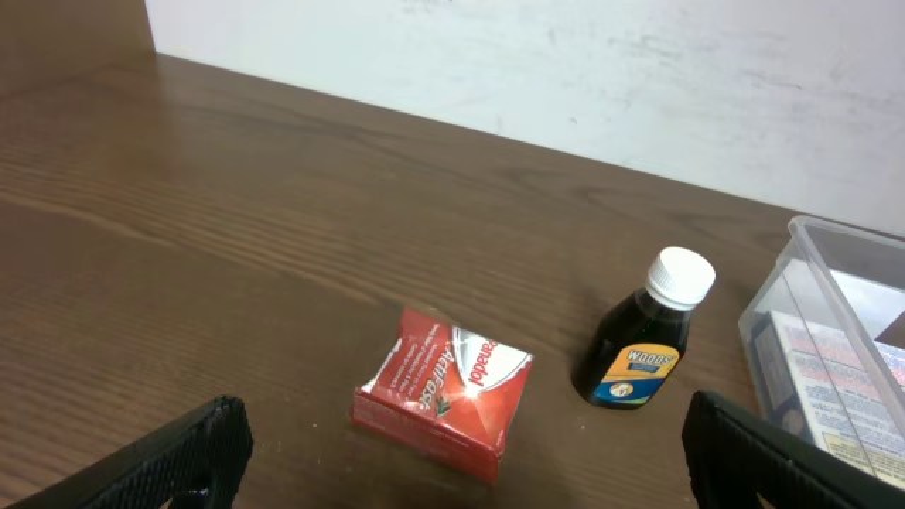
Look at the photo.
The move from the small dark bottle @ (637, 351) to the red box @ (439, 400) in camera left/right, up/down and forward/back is 11.2 centimetres left, 2.2 centimetres down and 1.9 centimetres back.
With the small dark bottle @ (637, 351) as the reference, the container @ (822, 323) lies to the right in the picture.
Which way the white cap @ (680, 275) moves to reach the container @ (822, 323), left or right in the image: right.
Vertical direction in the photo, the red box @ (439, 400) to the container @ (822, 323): up.
